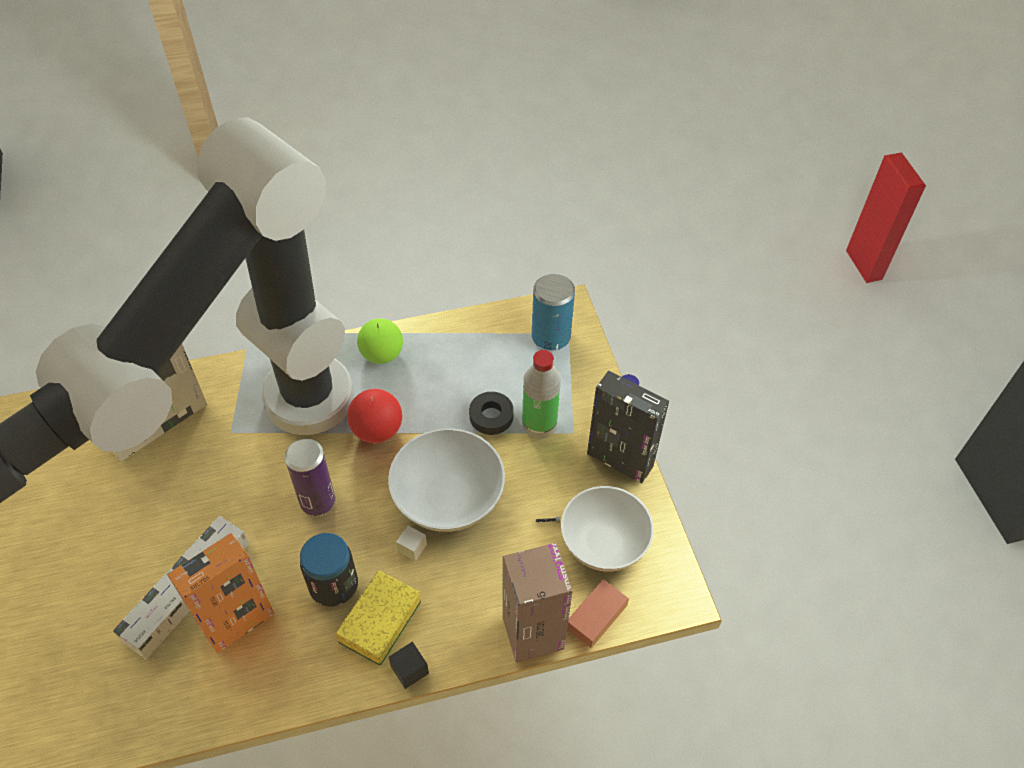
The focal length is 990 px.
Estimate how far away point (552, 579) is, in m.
1.20
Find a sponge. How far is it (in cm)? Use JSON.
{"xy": [378, 617], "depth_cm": 133.3}
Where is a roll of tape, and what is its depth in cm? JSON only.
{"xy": [491, 423], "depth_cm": 153.4}
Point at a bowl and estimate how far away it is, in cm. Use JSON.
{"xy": [446, 479], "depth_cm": 149.2}
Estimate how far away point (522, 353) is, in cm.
163.9
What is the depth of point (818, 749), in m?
1.86
